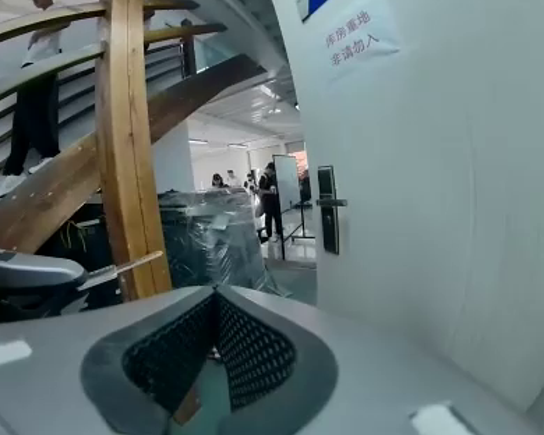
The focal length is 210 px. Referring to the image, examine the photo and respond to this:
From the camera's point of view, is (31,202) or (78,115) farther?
(78,115)

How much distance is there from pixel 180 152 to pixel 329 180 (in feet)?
7.46

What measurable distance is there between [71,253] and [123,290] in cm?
53.5

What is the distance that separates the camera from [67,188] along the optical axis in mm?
484

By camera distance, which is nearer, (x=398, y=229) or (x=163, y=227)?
(x=398, y=229)

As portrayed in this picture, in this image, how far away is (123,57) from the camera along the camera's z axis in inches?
19.14

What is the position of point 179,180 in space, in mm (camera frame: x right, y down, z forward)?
(-1153, -455, 2437)

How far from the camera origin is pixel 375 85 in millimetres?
531

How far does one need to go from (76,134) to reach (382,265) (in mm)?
2270

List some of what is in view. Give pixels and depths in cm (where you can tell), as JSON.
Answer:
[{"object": "lock", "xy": [329, 208], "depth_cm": 80.0}, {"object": "key", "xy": [138, 265]}]

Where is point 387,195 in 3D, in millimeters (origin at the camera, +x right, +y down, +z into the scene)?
(339, -56, 610)

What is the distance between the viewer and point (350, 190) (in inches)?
28.19

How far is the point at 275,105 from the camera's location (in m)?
3.31

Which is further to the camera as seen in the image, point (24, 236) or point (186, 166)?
point (186, 166)

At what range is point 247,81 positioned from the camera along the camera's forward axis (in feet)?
7.29

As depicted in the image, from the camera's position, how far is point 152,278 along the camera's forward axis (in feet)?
2.18

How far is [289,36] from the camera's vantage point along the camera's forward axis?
710 millimetres

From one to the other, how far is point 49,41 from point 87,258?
6.704 feet
